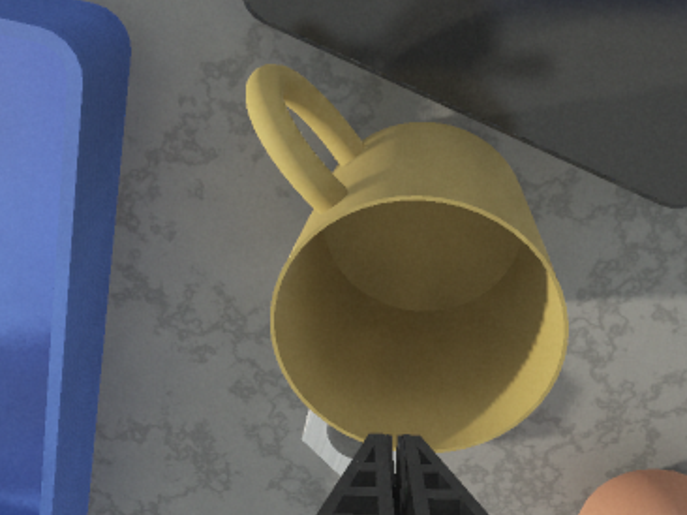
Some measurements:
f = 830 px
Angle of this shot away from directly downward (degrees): 27
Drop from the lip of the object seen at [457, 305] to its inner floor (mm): 70
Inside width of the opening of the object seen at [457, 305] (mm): 75
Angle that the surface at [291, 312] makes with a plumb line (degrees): 3
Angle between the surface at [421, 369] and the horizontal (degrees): 87
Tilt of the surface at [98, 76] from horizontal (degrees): 90
